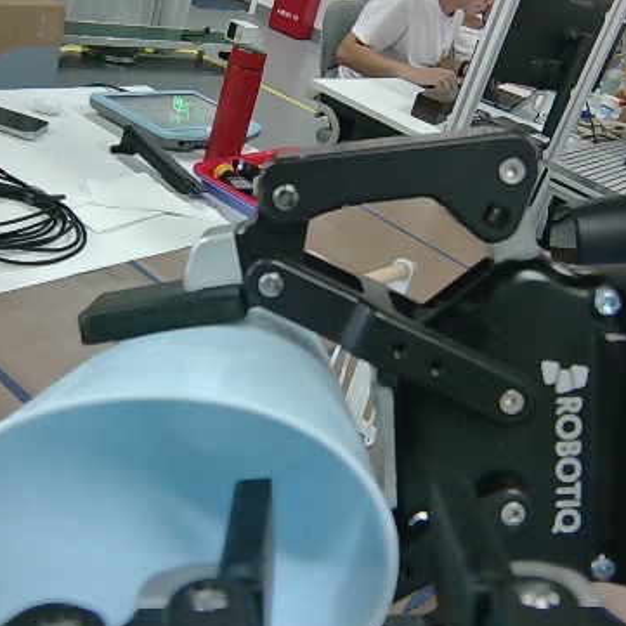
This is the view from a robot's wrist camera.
The TCP must translate sideways to align with the light blue IKEA cup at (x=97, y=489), by 0.06 m left.
The fingertips would draw even with the light blue IKEA cup after a forward move of 0.02 m.
